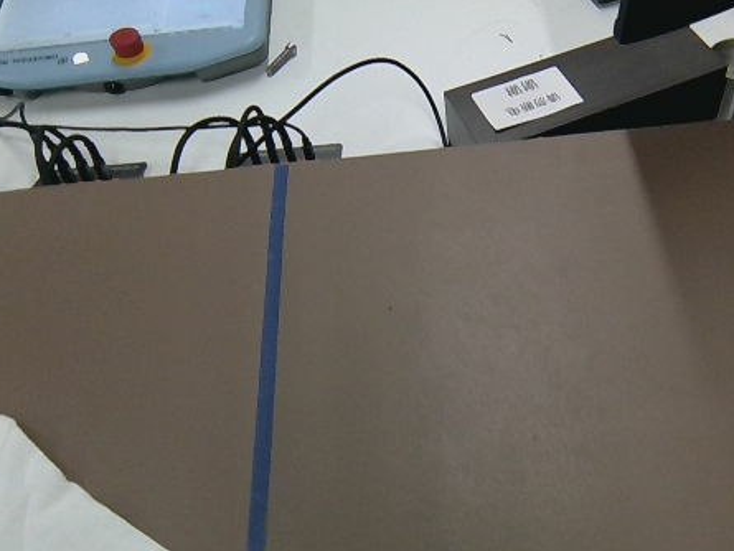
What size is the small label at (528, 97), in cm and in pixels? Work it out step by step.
Physical size ≈ 7.9 cm
Endpoints: (482, 113), (570, 84)
Apparent size = √((570 - 482)² + (113 - 84)²) = 93 px
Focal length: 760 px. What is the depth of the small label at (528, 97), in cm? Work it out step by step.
Depth = focal length × physical size / apparent size = 760 × 7.9 / 93 = 64.6 cm
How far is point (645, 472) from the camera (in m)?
0.420
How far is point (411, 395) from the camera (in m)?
0.450
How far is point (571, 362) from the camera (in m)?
0.458
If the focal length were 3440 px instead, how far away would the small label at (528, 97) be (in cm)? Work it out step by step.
Depth = focal length × physical size / apparent size = 3440 × 7.9 / 93 = 292.2 cm
